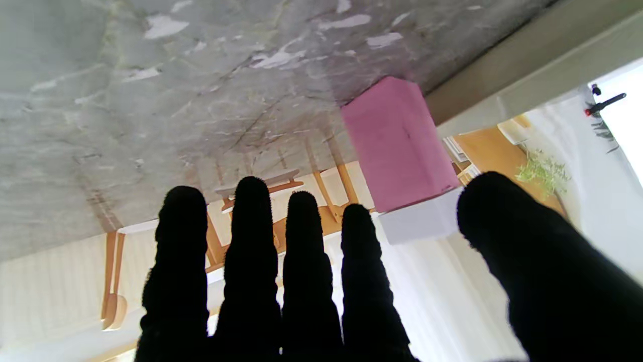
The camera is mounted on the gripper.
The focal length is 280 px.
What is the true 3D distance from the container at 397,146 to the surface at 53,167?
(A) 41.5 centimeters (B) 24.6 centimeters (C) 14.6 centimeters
B
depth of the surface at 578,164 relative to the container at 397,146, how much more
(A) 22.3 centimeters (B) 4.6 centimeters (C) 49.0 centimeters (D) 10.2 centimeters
C
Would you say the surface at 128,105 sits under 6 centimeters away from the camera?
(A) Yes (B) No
B
